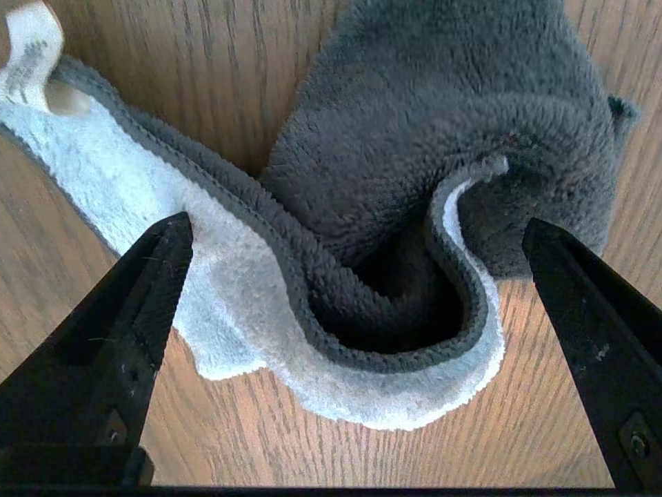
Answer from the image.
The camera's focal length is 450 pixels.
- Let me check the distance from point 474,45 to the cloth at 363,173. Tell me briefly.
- 4.1 cm or so.
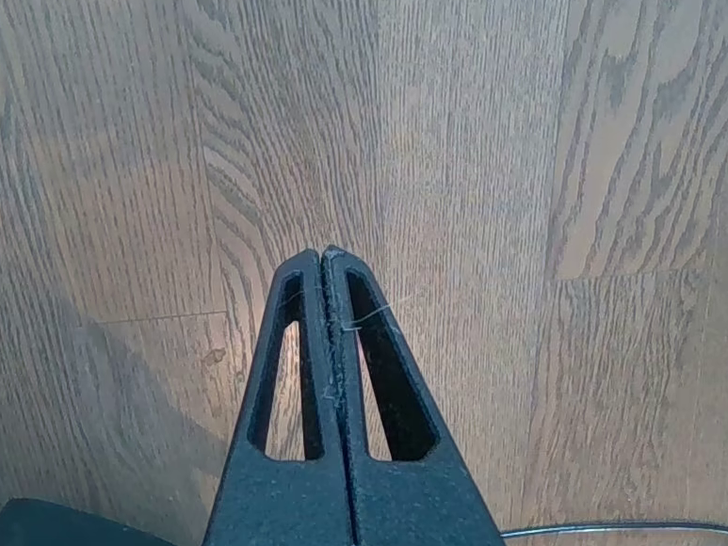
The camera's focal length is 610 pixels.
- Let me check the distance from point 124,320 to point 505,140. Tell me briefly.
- 31.7 cm or so.
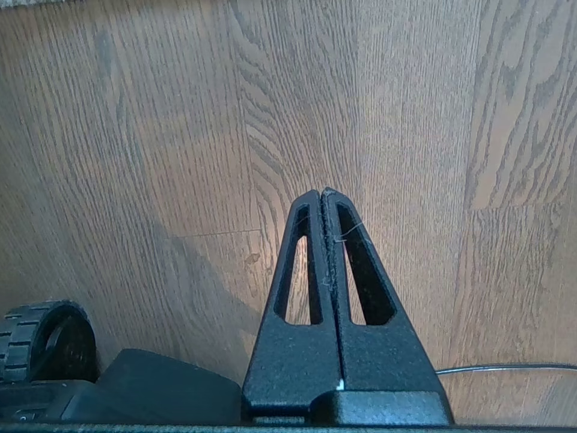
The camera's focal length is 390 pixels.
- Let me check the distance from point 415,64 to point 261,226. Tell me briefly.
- 25.2 cm or so.
